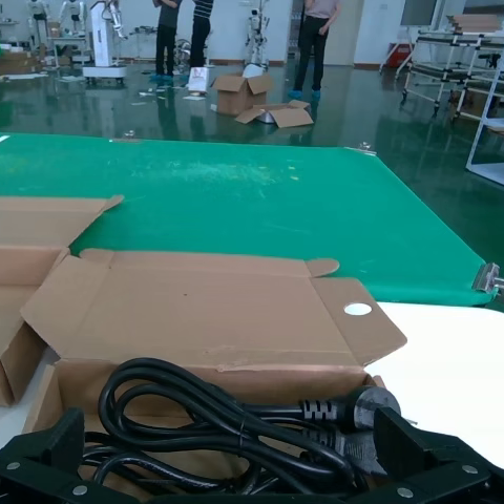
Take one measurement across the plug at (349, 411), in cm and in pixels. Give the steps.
True size ~ 5.7 cm
Endpoints: (312, 421), (397, 400)
Size in the image = sqrt((397 - 312)**2 + (421 - 400)**2) = 88 px
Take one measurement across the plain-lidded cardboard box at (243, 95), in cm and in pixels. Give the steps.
True size ~ 28.5 cm
Endpoints: (243, 77), (243, 110)
Size in the image = 110 - 77 = 33 px
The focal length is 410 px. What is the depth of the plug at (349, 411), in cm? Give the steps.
Distance from the camera = focal length * true size / size in the image = 410 * 5.7 / 88 = 26.6 cm
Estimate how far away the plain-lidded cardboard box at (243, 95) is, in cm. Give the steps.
Distance from the camera = focal length * true size / size in the image = 410 * 28.5 / 33 = 354.1 cm
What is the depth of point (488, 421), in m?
0.33
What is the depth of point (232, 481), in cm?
25.9
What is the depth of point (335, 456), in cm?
24.0
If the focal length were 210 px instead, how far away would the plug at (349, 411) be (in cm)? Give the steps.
Distance from the camera = focal length * true size / size in the image = 210 * 5.7 / 88 = 13.6 cm
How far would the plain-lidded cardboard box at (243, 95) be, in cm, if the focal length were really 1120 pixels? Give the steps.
Distance from the camera = focal length * true size / size in the image = 1120 * 28.5 / 33 = 967.3 cm
